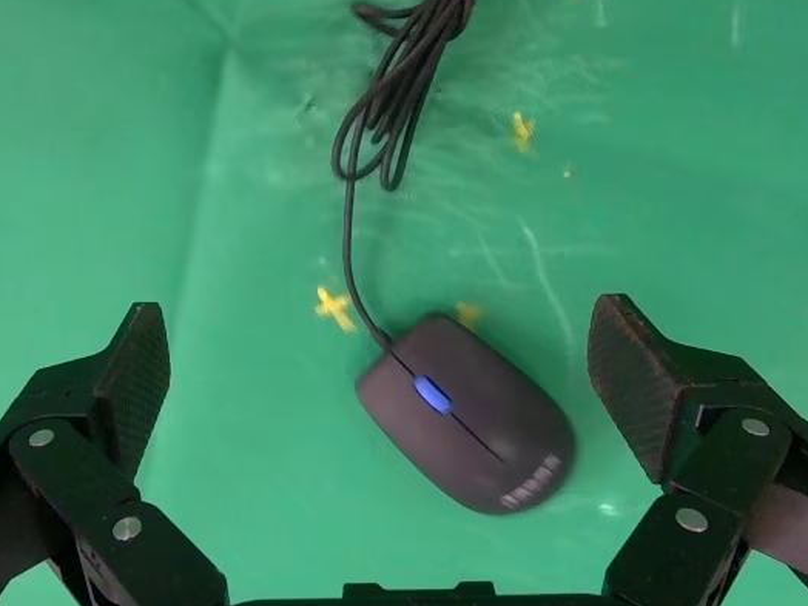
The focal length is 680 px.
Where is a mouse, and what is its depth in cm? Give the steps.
Location: (467, 412)
Edges: (423, 472), (514, 367)
Apparent size = √((514 − 423)² + (472 − 367)²) = 139 px
Actual size ≈ 6.1 cm
Distance from the camera = focal length × actual size ÷ apparent size = 680 × 6.1 ÷ 139 = 29.8 cm
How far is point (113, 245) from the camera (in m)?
0.25
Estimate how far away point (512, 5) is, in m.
0.24
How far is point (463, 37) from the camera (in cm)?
24.0
